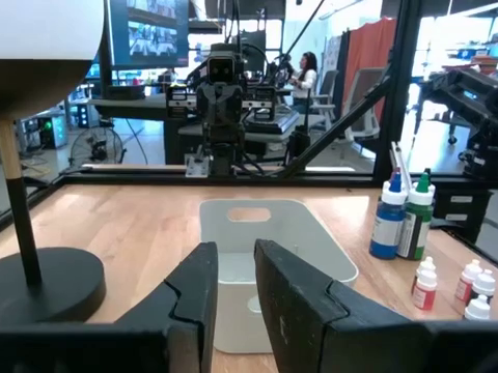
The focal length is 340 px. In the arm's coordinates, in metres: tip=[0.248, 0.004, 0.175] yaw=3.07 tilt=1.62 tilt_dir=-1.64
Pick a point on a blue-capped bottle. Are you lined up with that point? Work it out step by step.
Blue-capped bottle: at (389, 219)
Spot straight below the gripper: below the picture
Error right in the picture ≈ 0.230 m
Error up in the picture ≈ 0.303 m
Picture right, in the arm's axes = (cos(yaw), sin(yaw)) = (cos(3.07), sin(3.07)) = (-0.997, 0.072)
Picture up, in the arm's axes = (-sin(yaw), cos(yaw)) = (-0.072, -0.997)
Move = error right × picture right + error up × picture up = 0.230 × (-0.997, 0.072) + 0.303 × (-0.072, -0.997) = (-0.251, -0.286) m
Goal = tip + move = (0.248, 0.004) + (-0.251, -0.286) = (-0.003, -0.282) m
Length of the move = √((-0.251)² + (-0.286)²) = 0.381 m
Lined up (within 0.02 m)? 0.381 ≥ 0.02, so no
